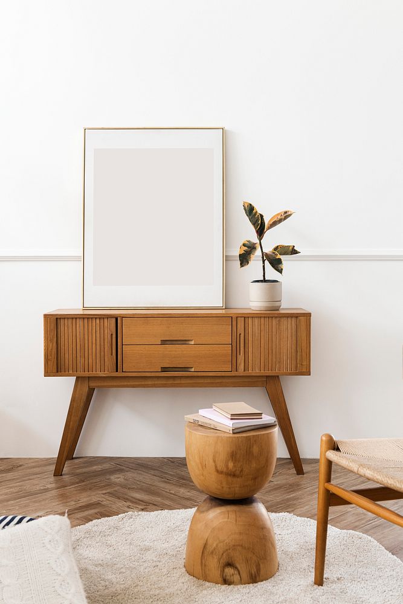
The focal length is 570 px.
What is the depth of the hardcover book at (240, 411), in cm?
172.4
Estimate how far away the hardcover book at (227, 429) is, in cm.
170.6
